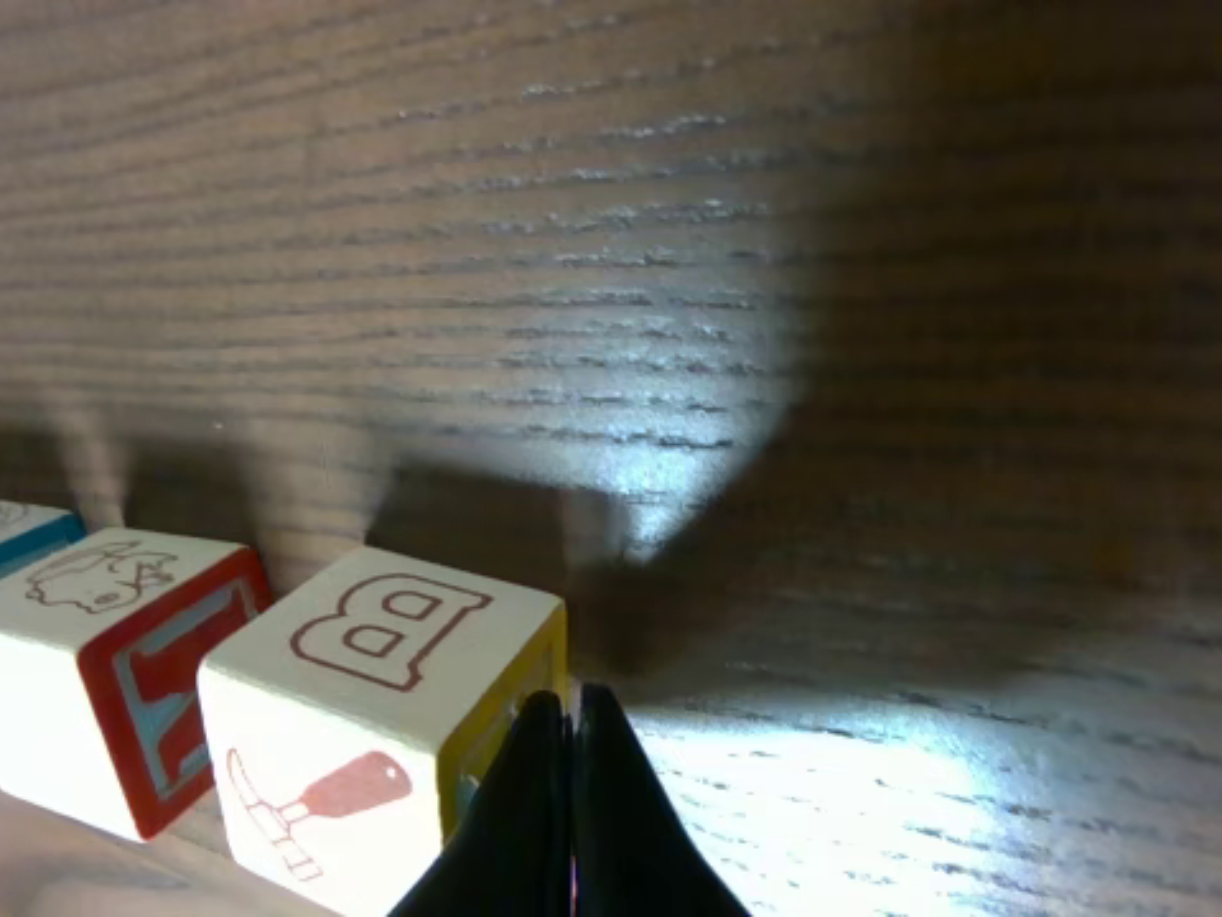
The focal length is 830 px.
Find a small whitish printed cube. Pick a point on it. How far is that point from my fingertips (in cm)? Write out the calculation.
Where the fingertips would meet: at (553, 758), depth ≈ 9.5 cm
Small whitish printed cube: at (367, 686), depth ≈ 8.5 cm
Ahead = object depth - fingertip depth = 8.5 - 9.5 = -1.0 cm
Right of the fingertips ≈ -1.9 cm
Down from the fingertips ≈ -1.1 cm
Total distance = √(ahead² + right² + down²) = √((-1.0)² + (-1.9)² + (-1.1)²) = 2.4 cm
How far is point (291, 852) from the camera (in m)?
0.09
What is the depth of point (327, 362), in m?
0.10
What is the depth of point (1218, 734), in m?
0.07
